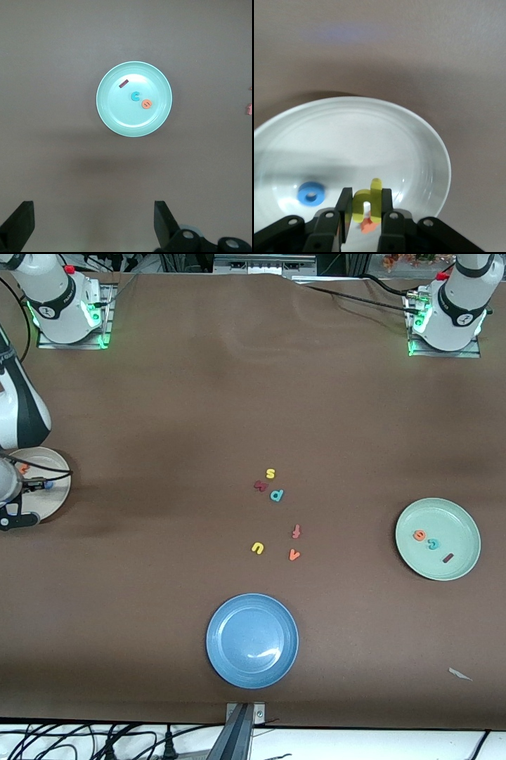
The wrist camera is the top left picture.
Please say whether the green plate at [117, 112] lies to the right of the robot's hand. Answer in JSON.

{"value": true}

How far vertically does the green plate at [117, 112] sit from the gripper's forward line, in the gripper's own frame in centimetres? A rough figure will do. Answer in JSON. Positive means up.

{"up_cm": 7}

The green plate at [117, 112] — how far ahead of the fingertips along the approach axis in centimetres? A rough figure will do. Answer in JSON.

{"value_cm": 40}

